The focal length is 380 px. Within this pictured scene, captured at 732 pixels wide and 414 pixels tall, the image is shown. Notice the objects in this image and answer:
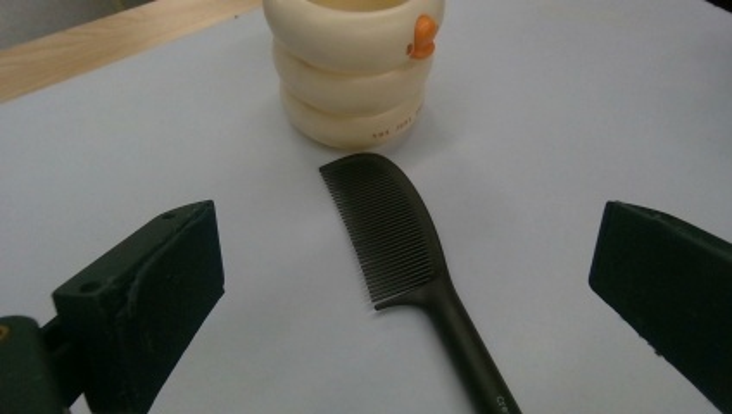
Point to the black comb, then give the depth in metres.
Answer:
[406, 259], 0.216 metres

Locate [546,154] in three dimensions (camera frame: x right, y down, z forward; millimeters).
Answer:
(131, -39, 272)

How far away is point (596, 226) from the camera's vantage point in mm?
242

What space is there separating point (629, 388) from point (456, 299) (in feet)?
0.326

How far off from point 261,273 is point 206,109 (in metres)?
0.142

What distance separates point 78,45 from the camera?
33.9 cm

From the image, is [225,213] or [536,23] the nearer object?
[225,213]

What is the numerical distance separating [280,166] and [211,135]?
59mm

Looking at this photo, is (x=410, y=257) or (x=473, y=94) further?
(x=473, y=94)

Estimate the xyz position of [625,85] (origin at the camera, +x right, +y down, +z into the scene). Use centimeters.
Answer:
(21.8, -10.3, 31.2)

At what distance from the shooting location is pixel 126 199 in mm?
239

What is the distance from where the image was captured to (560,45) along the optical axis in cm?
33.7

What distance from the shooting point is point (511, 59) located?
32.5 centimetres

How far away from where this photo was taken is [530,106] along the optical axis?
0.972 ft

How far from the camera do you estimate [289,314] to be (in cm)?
20.6

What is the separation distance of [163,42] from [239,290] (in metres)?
0.262

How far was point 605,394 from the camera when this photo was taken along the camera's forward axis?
0.191 meters

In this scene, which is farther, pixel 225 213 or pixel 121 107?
pixel 121 107
